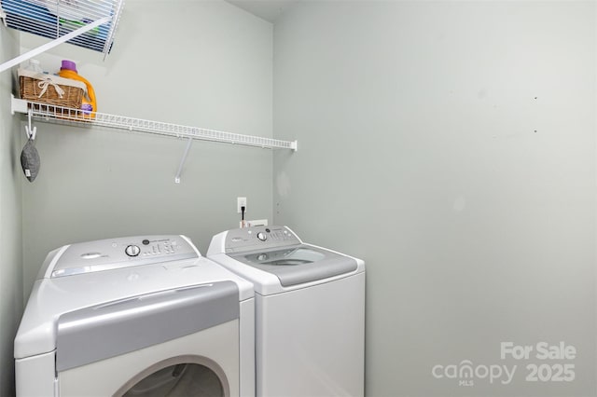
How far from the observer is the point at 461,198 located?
3.76 feet

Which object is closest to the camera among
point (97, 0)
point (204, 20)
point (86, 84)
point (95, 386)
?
point (95, 386)

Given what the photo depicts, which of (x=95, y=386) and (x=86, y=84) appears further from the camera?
(x=86, y=84)

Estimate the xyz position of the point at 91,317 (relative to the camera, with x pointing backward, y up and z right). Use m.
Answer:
(-0.75, -0.33, -0.57)

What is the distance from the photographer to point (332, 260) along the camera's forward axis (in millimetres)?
1352

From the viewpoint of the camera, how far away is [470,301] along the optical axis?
3.70ft

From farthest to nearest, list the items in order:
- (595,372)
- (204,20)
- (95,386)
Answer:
(204,20), (595,372), (95,386)

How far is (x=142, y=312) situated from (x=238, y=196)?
1231 millimetres

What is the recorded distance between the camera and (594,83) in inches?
34.4

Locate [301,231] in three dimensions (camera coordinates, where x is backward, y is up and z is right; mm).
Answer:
(-1896, -232, 23)

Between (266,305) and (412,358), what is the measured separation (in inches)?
31.6

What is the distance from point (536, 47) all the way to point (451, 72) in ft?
0.90

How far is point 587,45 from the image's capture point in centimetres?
88

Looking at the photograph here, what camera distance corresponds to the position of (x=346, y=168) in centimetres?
159

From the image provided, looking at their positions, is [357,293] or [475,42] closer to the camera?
[475,42]

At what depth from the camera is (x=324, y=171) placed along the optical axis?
5.65ft

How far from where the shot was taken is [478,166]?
1095mm

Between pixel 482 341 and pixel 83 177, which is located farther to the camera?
pixel 83 177

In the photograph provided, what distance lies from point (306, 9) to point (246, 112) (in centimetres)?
79

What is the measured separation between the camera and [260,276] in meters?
1.12

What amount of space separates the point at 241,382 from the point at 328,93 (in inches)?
61.2

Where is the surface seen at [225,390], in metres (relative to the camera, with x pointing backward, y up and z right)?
(-0.99, -0.70, -0.27)

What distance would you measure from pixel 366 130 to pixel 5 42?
5.13 feet
